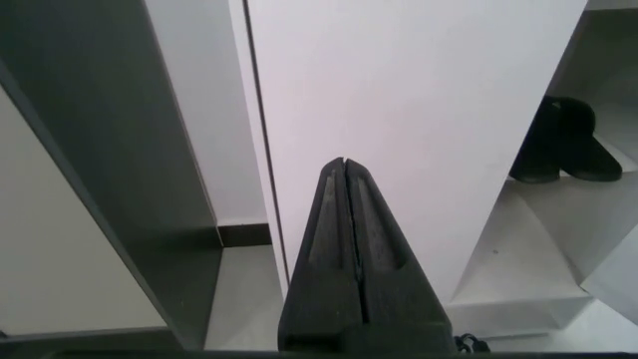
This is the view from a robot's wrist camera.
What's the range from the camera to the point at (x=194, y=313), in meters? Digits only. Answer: 0.605
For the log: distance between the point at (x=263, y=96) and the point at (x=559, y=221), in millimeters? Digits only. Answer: 599
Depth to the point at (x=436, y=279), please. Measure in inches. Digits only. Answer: 18.8
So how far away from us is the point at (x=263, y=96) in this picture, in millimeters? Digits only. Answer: 265
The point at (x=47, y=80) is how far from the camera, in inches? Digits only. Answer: 11.1
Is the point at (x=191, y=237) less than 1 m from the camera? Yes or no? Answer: yes
